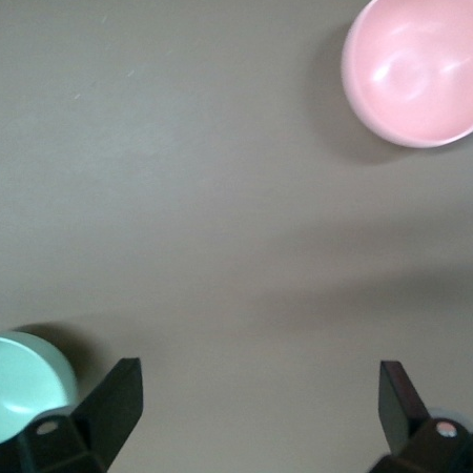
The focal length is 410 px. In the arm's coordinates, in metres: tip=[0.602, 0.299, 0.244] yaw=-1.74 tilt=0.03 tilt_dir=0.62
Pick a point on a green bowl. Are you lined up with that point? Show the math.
Green bowl: at (12, 377)
Spot straight below the gripper: (283, 258)
Error right in the picture ≈ -0.281 m
Error up in the picture ≈ -0.120 m
Picture right, in the arm's axes = (cos(yaw), sin(yaw)) = (cos(-1.74), sin(-1.74)) = (-0.168, -0.986)
Picture up, in the arm's axes = (-sin(yaw), cos(yaw)) = (0.986, -0.168)
Move = error right × picture right + error up × picture up = -0.281 × (-0.168, -0.986) + (-0.120) × (0.986, -0.168) = (-0.071, 0.297) m
Goal = tip + move = (0.602, 0.299) + (-0.071, 0.297) = (0.531, 0.596) m
Length of the move = √((-0.071)² + 0.297²) = 0.305 m
Lined up (within 0.02 m)? 0.305 ≥ 0.02, so no
